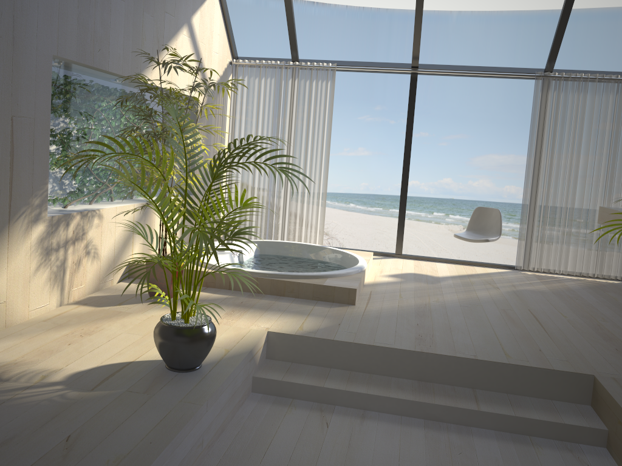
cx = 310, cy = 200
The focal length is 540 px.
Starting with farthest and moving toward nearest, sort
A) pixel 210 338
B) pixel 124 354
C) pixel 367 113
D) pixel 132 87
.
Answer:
pixel 367 113
pixel 132 87
pixel 124 354
pixel 210 338

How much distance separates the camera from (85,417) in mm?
2079

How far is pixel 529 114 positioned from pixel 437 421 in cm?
1389

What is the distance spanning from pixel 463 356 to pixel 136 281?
250 cm

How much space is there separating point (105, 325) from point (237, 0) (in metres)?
13.3

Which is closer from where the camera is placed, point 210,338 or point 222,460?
point 222,460

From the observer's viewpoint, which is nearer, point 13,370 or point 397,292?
point 13,370

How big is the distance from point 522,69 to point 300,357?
4105 millimetres

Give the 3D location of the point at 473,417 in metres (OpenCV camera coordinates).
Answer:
(0.84, 1.12, 2.77)

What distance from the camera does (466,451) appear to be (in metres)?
2.54

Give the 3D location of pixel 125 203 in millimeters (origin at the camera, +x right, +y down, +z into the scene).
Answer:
(-1461, 22, 4235)

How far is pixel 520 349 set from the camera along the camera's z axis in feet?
10.7

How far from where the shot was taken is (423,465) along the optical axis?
239 centimetres

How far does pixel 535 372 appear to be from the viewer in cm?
296

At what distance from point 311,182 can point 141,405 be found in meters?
4.05

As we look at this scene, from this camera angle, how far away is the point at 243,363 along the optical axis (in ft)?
9.14

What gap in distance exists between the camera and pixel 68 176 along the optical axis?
3509mm

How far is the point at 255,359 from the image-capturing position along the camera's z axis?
119 inches

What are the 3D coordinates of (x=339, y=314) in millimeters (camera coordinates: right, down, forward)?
(199, 782, 3708)

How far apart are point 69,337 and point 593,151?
5.07 metres

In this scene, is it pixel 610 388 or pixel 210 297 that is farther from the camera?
pixel 210 297

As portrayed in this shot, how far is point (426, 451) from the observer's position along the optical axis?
8.23 feet

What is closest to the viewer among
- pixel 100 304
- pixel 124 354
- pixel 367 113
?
pixel 124 354
